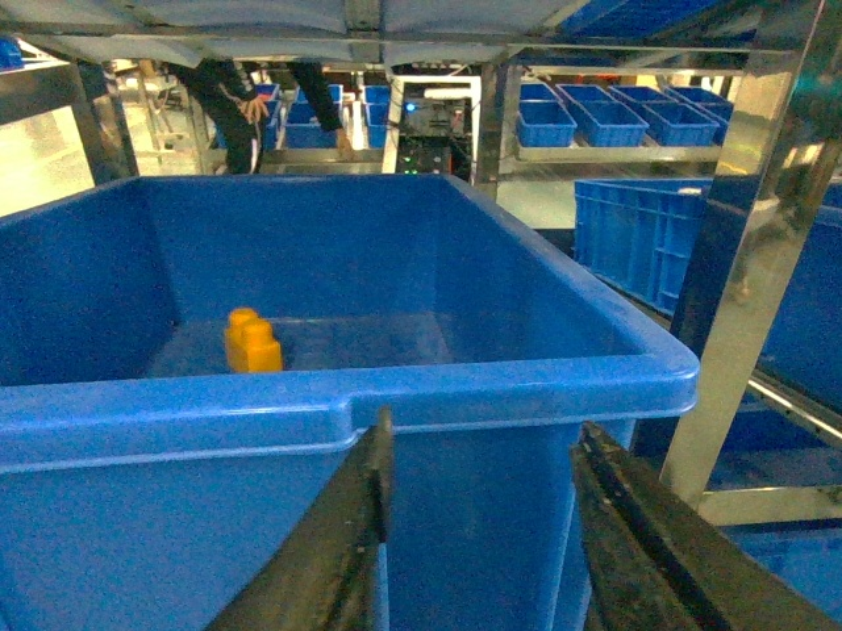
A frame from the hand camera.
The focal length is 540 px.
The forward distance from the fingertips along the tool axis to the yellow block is 334 mm.
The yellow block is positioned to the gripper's left.
